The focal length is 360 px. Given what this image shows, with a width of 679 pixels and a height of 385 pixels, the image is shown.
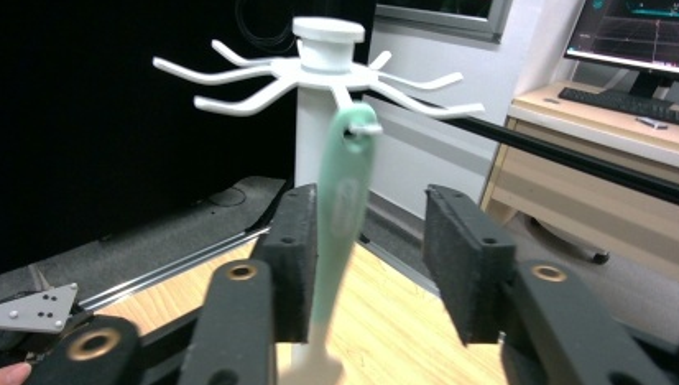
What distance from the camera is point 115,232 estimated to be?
4.528ft

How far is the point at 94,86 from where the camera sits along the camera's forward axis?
1098 mm

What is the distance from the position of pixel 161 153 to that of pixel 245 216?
51.6cm

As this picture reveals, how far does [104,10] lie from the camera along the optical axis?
3.378ft

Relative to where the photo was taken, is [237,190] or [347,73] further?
[237,190]

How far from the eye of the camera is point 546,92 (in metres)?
1.40

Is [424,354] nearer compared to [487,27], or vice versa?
[424,354]

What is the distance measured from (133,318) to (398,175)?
54.95 inches

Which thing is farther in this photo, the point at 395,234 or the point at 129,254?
the point at 395,234

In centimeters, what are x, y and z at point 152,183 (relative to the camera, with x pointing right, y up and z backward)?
(-73.5, 3.6, -140.0)

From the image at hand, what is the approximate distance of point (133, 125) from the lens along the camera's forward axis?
1243 mm

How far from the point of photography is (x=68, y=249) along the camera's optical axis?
126.8 cm

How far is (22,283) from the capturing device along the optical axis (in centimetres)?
124.1

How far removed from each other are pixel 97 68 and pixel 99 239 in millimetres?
744

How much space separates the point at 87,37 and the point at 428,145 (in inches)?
50.19

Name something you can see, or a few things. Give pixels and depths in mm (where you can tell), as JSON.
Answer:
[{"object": "white hook stand", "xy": [327, 71], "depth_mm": 128}, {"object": "green utensil", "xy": [344, 209]}]

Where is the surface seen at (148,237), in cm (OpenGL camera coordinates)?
(-82.0, -19.4, -153.7)

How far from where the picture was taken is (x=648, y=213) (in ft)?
3.71
